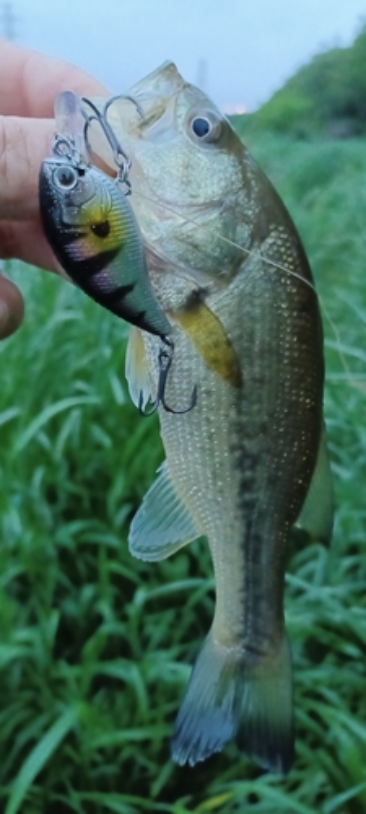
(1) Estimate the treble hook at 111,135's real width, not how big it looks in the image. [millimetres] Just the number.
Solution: 15
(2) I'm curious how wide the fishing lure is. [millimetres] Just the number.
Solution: 19
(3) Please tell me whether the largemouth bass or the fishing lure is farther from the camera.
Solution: largemouth bass
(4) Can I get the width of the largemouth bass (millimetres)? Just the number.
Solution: 47
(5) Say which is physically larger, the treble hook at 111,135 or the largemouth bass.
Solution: largemouth bass
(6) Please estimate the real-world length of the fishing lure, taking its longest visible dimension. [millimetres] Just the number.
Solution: 71
